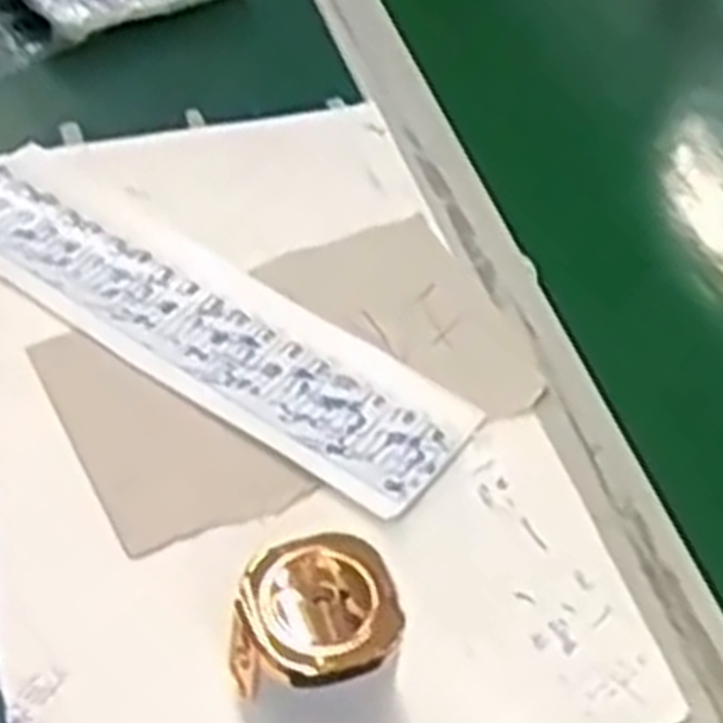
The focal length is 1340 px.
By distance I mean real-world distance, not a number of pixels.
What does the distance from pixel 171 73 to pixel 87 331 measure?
0.638 ft

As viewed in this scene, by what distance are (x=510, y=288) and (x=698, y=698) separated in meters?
0.23

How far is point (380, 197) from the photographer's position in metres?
0.72

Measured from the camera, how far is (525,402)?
632mm

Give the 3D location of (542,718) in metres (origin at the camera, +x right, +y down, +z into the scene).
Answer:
(0.071, 0.139, 0.527)

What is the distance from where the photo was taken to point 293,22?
0.80 m

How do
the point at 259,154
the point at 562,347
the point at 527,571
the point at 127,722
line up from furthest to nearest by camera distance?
the point at 259,154 > the point at 562,347 > the point at 527,571 > the point at 127,722

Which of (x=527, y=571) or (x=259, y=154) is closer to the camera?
(x=527, y=571)

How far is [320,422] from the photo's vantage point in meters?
0.61

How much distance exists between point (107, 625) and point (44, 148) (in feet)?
1.00

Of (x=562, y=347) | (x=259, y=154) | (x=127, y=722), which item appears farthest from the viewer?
(x=259, y=154)

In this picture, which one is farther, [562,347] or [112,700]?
[562,347]

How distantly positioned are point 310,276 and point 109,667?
0.771ft

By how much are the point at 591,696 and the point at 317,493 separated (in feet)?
0.47

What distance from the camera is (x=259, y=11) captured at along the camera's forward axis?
2.634ft

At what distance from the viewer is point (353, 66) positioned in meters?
0.79

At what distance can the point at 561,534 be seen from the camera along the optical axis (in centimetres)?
58.7

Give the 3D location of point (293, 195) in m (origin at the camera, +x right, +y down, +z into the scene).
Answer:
(-0.036, -0.089, 0.714)

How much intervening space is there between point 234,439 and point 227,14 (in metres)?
0.31

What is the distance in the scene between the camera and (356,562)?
1.594 ft

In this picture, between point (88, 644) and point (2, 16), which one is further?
point (2, 16)

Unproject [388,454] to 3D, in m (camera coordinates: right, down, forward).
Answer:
(0.012, 0.042, 0.605)

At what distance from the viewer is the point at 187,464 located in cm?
59.4
